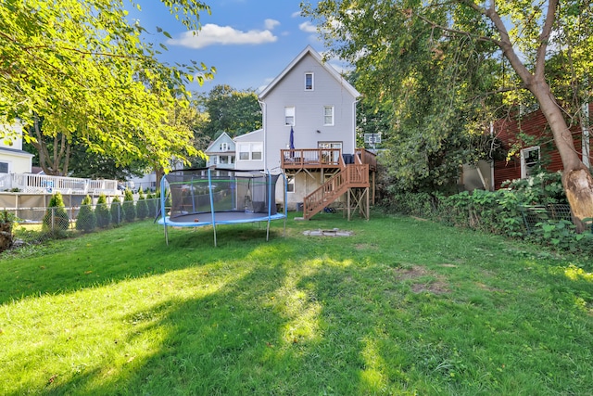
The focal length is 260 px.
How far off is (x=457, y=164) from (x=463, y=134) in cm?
150

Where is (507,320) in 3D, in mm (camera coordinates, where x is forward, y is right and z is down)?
(3061, 2455, 1424)

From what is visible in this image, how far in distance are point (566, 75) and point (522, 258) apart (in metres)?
6.49

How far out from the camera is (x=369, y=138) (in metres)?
22.1

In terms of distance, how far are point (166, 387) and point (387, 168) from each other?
1389 cm

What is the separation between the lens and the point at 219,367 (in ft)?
7.70

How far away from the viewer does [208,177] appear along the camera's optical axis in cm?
729

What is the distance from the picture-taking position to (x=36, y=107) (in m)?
4.08

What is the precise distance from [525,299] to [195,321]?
4414mm

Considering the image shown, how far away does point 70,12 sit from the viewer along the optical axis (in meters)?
3.89

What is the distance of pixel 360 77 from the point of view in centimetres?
930

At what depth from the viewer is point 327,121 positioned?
57.8ft

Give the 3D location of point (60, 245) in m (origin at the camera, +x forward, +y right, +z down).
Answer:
(8.16, -7.32, 1.47)

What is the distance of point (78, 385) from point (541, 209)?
32.3ft

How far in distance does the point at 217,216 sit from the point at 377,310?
7.00m

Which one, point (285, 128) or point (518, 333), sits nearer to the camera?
point (518, 333)

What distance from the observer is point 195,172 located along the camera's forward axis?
7742 mm

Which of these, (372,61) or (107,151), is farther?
(372,61)

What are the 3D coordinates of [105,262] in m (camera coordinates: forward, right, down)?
(5.79, -4.21, 1.43)

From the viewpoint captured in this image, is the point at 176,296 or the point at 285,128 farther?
the point at 285,128

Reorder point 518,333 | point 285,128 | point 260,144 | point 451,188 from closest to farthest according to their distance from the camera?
point 518,333
point 451,188
point 285,128
point 260,144

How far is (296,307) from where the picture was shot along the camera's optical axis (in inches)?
138

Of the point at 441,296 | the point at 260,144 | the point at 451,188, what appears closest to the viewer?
the point at 441,296
